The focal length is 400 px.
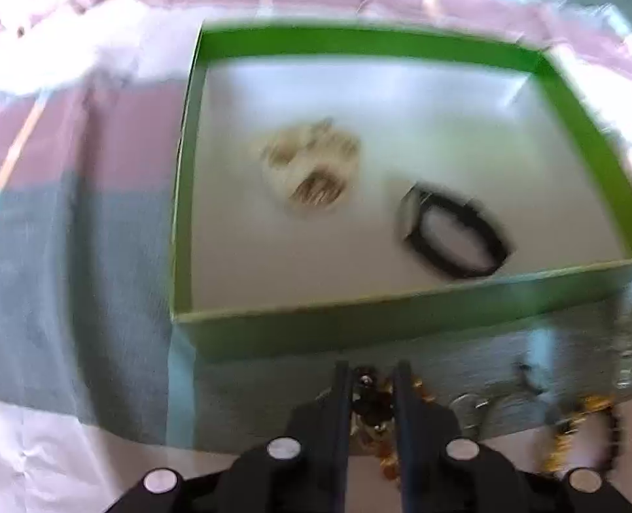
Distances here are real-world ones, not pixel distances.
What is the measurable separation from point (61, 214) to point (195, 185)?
9.4 cm

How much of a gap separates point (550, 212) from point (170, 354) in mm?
283

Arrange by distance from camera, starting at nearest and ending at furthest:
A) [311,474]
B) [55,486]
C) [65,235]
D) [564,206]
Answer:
[311,474]
[55,486]
[65,235]
[564,206]

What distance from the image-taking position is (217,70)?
269 millimetres

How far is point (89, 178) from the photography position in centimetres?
25.2

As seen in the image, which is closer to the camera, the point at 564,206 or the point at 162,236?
the point at 162,236

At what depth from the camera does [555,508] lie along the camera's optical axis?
0.057 meters

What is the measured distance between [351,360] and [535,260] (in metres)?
0.148

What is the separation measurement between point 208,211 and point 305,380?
12.1 centimetres

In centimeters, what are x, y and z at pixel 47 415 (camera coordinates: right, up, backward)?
(-15.9, -8.8, -18.1)

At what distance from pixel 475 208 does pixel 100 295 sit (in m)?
0.241

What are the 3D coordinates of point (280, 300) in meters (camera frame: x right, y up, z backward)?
(-0.020, -0.025, -0.225)

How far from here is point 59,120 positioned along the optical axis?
11.21 inches

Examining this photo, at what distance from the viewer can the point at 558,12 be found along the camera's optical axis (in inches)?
19.24

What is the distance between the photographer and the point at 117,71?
310 millimetres

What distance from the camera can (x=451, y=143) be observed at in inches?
11.70

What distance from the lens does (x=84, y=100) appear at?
0.906 feet

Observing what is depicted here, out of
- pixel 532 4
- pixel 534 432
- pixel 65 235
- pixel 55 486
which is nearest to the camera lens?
pixel 55 486

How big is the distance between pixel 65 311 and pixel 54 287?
0.062ft

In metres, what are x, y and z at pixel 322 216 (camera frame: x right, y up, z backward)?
(0.004, 0.025, -0.256)

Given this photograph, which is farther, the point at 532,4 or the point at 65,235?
the point at 532,4

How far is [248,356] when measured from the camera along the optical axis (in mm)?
200

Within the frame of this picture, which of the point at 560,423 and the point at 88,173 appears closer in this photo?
the point at 560,423
